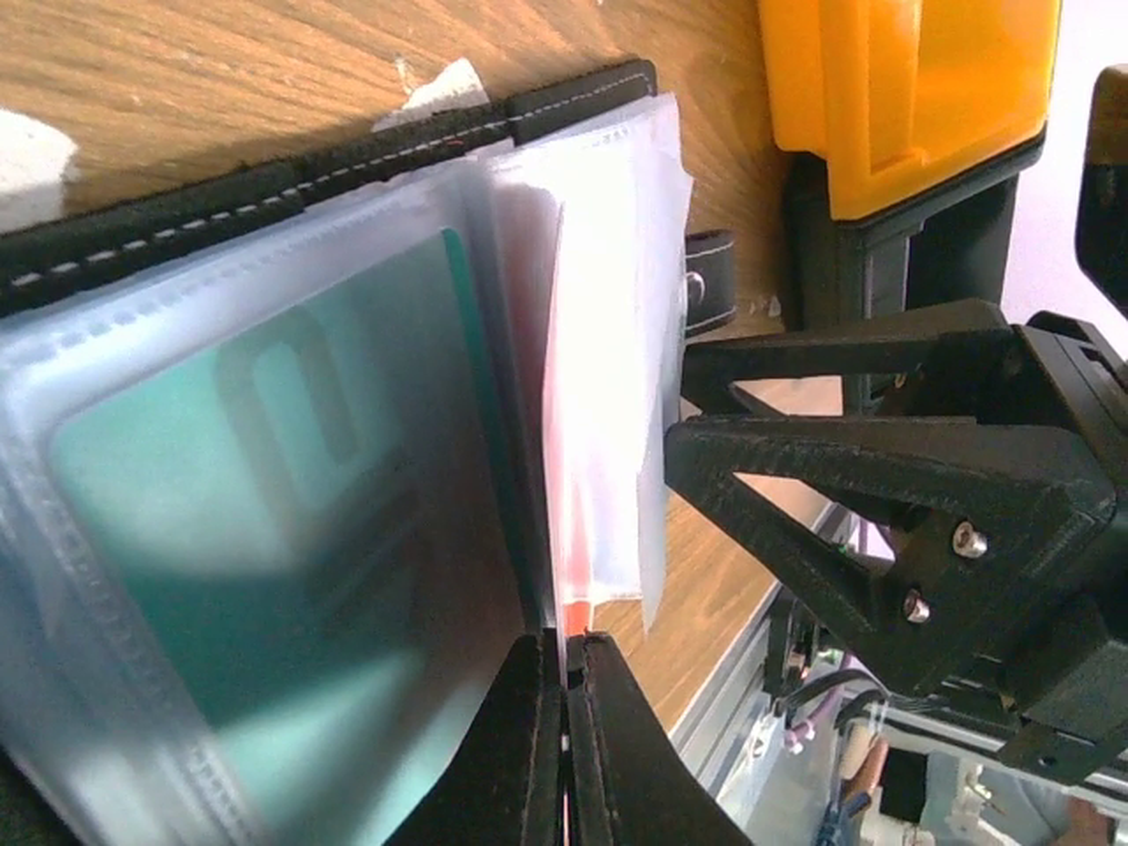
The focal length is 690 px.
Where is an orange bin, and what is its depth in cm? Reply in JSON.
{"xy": [906, 92], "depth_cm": 19.4}
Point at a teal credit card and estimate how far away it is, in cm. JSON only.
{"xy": [288, 494], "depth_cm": 6.9}
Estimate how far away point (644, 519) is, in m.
0.141
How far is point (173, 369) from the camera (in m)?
0.057
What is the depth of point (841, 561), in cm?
15.9
